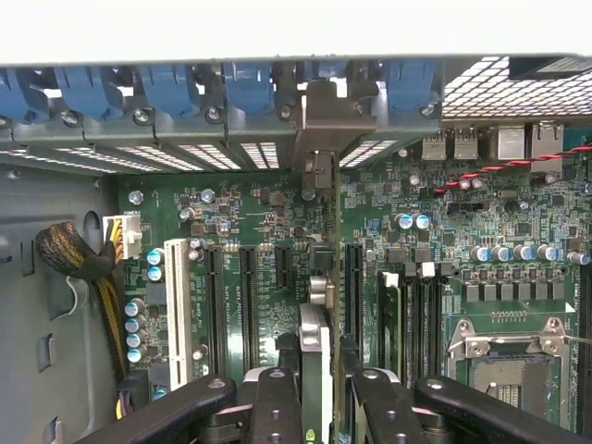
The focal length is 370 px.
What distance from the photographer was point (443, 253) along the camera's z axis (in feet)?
0.712

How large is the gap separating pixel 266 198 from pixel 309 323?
0.299 feet

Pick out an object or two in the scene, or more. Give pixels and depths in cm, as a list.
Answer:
- gpu (314, 356): 13.0 cm

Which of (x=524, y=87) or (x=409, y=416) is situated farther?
(x=524, y=87)

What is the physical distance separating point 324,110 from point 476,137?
0.133 meters

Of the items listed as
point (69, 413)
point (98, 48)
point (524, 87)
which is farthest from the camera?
point (69, 413)

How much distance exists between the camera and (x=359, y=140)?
11.7 centimetres

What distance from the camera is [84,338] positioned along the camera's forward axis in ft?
0.607

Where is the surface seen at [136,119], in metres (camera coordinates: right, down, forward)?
(-0.044, -0.030, 0.102)

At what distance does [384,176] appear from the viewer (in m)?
0.214

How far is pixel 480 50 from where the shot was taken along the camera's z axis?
0.063 m

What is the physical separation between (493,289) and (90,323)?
22.6 centimetres

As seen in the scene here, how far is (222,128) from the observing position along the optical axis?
0.104m

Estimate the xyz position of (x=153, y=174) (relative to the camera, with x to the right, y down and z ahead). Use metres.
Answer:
(-0.082, -0.030, 0.211)

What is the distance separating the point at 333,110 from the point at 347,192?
4.49 inches

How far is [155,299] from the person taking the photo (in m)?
0.210

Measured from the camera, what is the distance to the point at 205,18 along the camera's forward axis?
0.203 ft

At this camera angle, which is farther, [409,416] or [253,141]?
[253,141]
